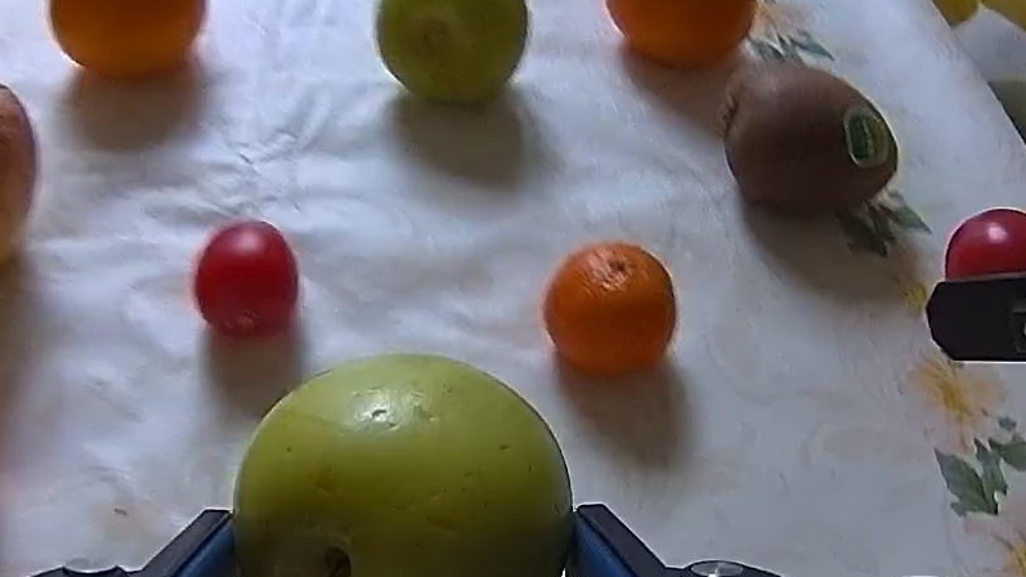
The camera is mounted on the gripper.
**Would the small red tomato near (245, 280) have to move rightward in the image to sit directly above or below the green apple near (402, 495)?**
yes

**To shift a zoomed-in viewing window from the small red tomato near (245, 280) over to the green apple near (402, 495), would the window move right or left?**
right

